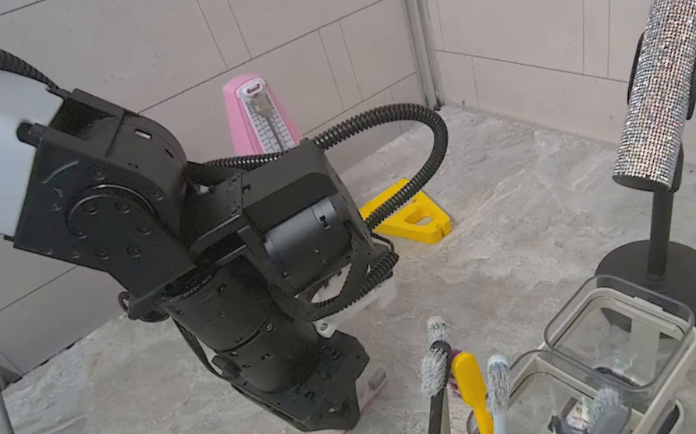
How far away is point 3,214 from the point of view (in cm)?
27.4

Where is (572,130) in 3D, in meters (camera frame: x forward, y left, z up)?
(0.706, -0.318, 0.114)

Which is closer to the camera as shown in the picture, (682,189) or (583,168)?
(682,189)

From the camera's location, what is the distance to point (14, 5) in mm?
651

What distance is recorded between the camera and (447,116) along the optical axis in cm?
86.3

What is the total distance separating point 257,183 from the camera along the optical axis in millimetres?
312

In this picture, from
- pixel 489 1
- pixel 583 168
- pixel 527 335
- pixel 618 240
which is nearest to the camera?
pixel 527 335

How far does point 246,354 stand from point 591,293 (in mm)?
243

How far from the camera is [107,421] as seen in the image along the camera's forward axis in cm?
56.8

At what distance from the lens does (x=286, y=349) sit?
38.0cm

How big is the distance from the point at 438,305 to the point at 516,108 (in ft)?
1.24

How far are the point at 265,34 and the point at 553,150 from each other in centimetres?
42.6

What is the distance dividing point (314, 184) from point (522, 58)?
53.1 cm

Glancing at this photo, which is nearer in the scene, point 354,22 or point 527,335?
point 527,335

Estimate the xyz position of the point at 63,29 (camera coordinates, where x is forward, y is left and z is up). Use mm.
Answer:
(677, 301, 188)

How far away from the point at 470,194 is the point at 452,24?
0.924 ft

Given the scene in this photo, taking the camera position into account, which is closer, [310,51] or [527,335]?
[527,335]

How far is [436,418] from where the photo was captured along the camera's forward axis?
0.822 ft

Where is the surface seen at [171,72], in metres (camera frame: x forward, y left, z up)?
(0.743, 0.212, 0.167)

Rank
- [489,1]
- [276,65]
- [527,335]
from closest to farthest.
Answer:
[527,335], [489,1], [276,65]

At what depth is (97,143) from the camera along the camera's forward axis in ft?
0.91

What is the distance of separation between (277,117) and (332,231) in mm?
328

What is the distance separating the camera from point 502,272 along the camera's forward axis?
545 millimetres
